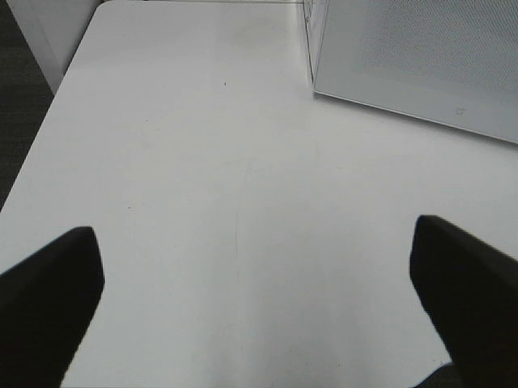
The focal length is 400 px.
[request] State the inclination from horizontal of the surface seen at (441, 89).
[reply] 90°
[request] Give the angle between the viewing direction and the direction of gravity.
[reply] 35°
